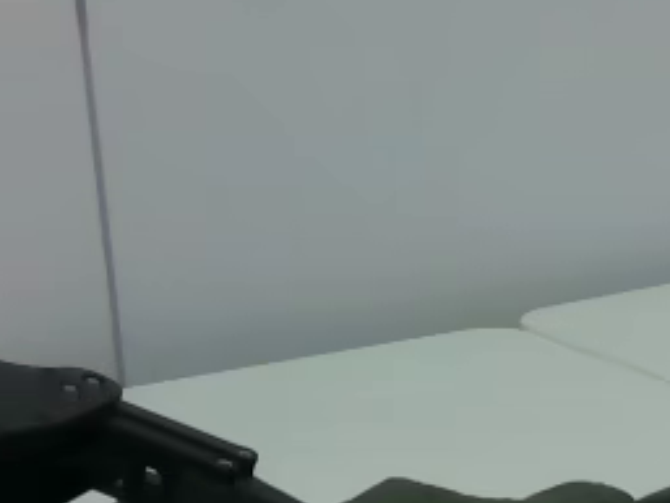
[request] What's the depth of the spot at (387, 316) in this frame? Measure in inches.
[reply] 36.2 inches
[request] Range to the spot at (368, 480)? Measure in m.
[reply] 0.649 metres
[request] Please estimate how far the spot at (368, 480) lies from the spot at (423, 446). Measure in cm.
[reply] 4.6 centimetres
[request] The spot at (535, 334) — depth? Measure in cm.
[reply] 86.6 centimetres
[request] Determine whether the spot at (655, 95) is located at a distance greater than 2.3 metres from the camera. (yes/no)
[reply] no
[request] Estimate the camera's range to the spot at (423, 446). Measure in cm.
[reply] 68.7 centimetres
